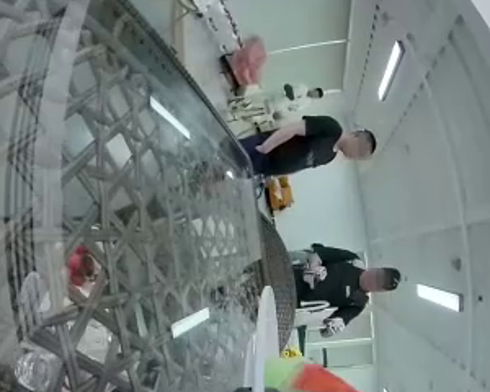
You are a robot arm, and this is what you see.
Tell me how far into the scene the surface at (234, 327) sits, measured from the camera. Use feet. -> 1.0 ft
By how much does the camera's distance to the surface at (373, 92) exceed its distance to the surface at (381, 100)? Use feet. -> 3.9 ft
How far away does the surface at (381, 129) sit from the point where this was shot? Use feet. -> 15.3 ft
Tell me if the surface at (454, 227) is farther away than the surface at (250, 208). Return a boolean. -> True
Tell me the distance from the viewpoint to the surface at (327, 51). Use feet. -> 16.0 ft
